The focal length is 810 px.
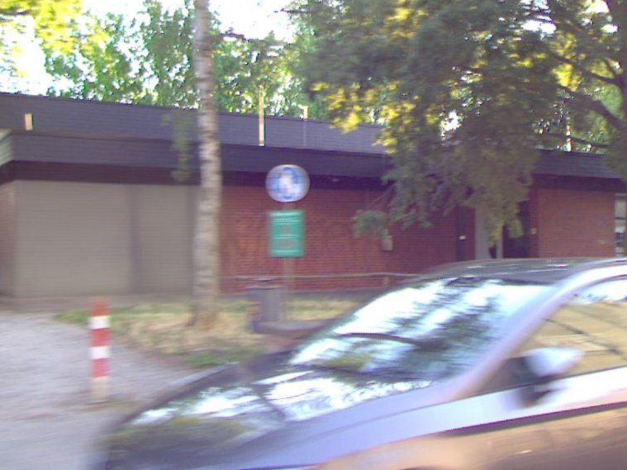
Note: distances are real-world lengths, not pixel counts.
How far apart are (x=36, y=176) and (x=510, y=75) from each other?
39.1 ft

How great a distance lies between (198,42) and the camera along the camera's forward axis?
39.2ft

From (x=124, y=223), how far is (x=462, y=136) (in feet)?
31.0

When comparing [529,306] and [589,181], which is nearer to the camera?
[529,306]

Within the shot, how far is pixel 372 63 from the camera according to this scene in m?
19.6

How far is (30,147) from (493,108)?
10741mm

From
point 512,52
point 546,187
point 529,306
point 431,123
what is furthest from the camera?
point 546,187

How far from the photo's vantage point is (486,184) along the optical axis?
16170mm

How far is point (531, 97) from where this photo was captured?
14.2 meters

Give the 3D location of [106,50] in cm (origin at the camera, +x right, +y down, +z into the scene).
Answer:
(-1271, -1090, 5009)

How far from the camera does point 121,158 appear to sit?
20.0 metres

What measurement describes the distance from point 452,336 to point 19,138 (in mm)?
16081

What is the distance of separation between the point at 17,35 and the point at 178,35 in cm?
956

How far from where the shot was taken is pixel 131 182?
21.2 meters

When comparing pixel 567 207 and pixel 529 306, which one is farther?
pixel 567 207

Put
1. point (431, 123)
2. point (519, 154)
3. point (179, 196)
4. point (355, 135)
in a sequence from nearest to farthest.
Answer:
1. point (519, 154)
2. point (431, 123)
3. point (179, 196)
4. point (355, 135)

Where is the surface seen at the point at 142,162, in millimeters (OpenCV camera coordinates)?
(-4378, -1801, 20942)

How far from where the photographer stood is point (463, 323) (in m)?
4.89

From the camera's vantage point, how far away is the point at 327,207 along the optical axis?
942 inches

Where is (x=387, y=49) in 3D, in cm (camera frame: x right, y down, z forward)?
(152, -371, 1678)

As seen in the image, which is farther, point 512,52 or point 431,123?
point 431,123

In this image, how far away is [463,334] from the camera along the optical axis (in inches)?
191

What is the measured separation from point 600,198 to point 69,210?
15.9 metres
